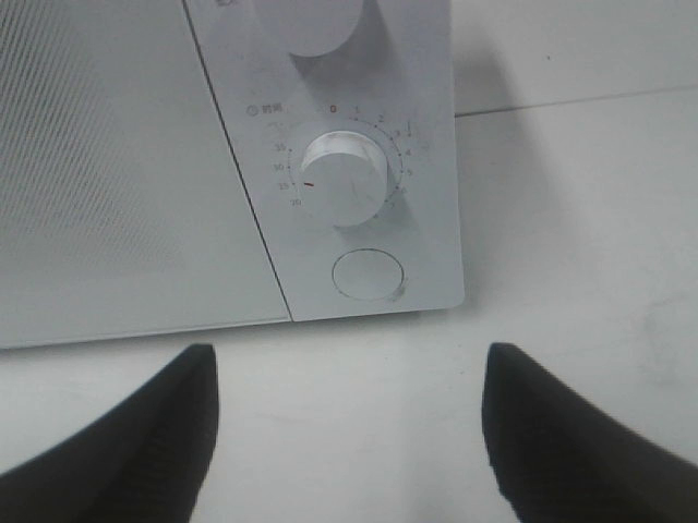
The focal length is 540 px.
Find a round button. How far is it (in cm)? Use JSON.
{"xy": [366, 272], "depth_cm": 26.7}
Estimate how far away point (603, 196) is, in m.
0.347
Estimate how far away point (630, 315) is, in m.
0.271
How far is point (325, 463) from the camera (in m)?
0.244
